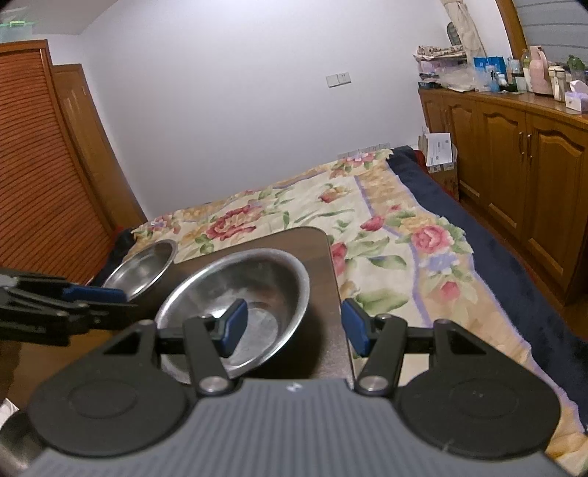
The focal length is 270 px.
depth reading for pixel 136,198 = 2185 millimeters.
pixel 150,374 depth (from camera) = 53 millimeters.
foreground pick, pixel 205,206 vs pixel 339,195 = Pixel 339,195.
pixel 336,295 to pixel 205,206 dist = 1368 millimeters.
